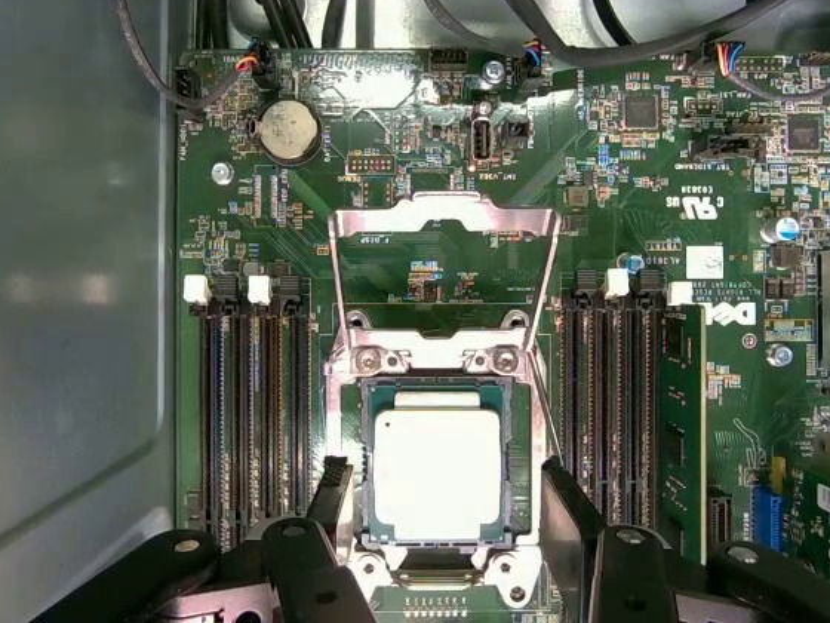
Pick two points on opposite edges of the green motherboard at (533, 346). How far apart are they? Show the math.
Real size ≈ 16.9 cm
Opposite edges: (527, 536), (543, 57)
Size in pixels = √((543 − 527)² + (536 − 57)²) = 479 px
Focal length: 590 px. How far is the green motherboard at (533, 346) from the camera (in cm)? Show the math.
Depth = focal length × real size / size in pixels = 590 × 16.9 / 479 = 20.8 cm
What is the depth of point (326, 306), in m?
0.206
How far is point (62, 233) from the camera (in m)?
0.142
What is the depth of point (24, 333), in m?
0.127
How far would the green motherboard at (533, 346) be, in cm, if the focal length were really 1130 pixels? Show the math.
Depth = focal length × real size / size in pixels = 1130 × 16.9 / 479 = 39.9 cm
